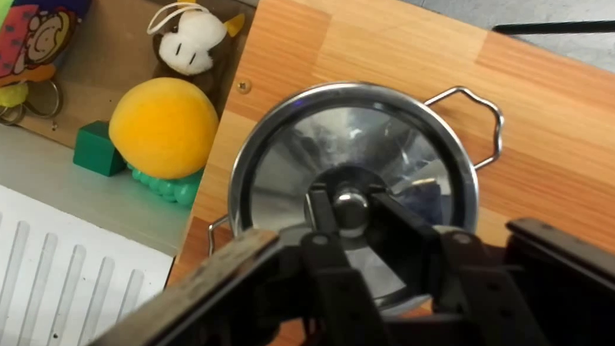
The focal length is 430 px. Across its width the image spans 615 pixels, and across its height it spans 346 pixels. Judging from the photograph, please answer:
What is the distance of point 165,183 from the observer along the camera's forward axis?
1.014ft

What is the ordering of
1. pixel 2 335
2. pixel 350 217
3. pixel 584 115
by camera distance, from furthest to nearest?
pixel 2 335
pixel 584 115
pixel 350 217

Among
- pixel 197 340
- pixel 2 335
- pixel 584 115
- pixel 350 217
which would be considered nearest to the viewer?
pixel 197 340

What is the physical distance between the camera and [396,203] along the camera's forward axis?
0.521 feet

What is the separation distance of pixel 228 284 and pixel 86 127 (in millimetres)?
274

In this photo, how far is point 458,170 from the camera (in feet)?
0.573

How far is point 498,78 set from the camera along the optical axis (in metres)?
0.210

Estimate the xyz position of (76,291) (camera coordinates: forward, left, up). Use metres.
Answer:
(0.255, 0.140, -0.072)

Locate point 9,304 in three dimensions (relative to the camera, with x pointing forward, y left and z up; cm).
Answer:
(26.2, 18.7, -8.2)

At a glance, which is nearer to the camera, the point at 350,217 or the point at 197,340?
the point at 197,340

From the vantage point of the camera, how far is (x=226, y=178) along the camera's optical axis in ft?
0.763

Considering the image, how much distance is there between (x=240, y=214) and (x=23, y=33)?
0.655ft

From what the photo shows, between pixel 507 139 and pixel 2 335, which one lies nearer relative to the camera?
pixel 507 139

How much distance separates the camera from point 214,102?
0.308 metres

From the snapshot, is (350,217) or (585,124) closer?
(350,217)

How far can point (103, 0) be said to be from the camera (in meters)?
0.318

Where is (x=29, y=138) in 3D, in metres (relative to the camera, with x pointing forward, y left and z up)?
(0.338, 0.223, 0.028)

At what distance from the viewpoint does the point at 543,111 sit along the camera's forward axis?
0.689 ft

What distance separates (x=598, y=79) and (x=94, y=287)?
0.288 m

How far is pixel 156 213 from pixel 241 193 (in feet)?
0.436

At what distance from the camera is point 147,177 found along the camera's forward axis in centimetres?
31.9

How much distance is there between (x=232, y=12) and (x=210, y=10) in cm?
1.7

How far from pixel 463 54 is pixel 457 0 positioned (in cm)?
61.4
